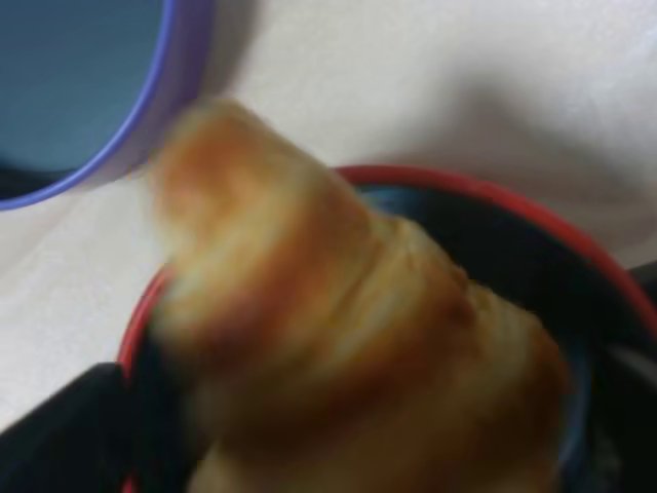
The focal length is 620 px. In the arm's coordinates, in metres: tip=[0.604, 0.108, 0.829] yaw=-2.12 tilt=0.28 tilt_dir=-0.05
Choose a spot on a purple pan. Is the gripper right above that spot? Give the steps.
Purple pan: pixel (169, 92)
Spot straight below the gripper: (351, 402)
Offset right in the picture ~ -0.065 m
Offset up in the picture ~ 0.068 m
Picture right, in the arm's axes = (cos(yaw), sin(yaw)) = (cos(-2.12), sin(-2.12)) = (-0.522, -0.853)
Picture up, in the arm's axes = (-sin(yaw), cos(yaw)) = (0.853, -0.522)
Move = offset right * picture right + offset up * picture up = -0.065 * (-0.522, -0.853) + 0.068 * (0.853, -0.522) = (0.092, 0.020) m
Goal = tip + move = (0.604, 0.108) + (0.092, 0.020) = (0.696, 0.128) m
Distance to move = sqrt(0.092**2 + 0.020**2) = 0.094 m
Lined up (within 0.02 m)? 0.094 >= 0.02, so no
